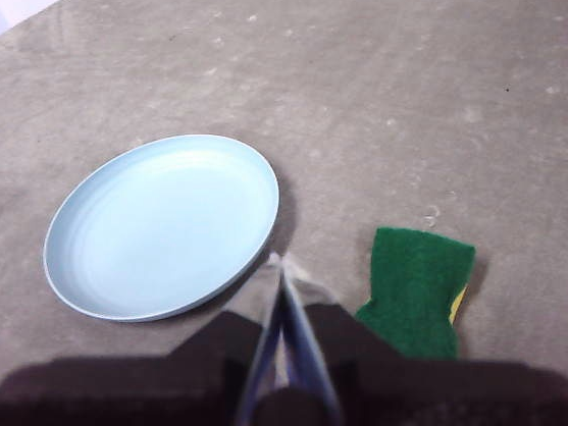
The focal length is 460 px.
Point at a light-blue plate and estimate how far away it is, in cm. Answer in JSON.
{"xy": [166, 224], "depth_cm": 41.0}
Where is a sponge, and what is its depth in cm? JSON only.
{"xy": [420, 268], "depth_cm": 30.2}
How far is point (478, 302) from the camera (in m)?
0.32
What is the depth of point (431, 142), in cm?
43.6
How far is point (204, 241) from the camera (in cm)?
38.8
